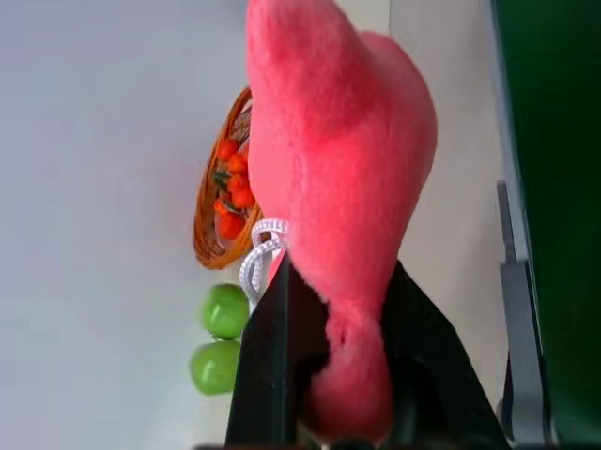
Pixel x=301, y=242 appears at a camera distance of 63 mm.
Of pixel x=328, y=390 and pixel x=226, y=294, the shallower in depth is pixel x=328, y=390.
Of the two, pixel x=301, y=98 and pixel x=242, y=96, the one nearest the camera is pixel x=301, y=98.
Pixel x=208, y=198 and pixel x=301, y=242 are 498 mm apart.
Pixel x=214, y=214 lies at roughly 523 mm from the camera.
